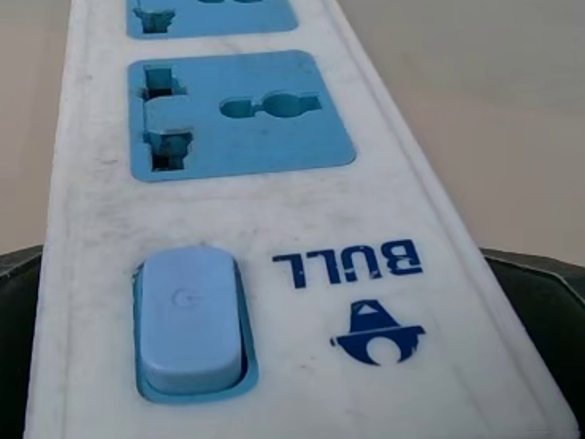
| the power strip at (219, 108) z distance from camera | 9.3 centimetres. |
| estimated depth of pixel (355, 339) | 6.9 centimetres. |
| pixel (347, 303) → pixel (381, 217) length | 1.4 centimetres. |
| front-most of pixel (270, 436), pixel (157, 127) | Pixel (270, 436). |
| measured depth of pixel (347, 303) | 7.1 centimetres. |
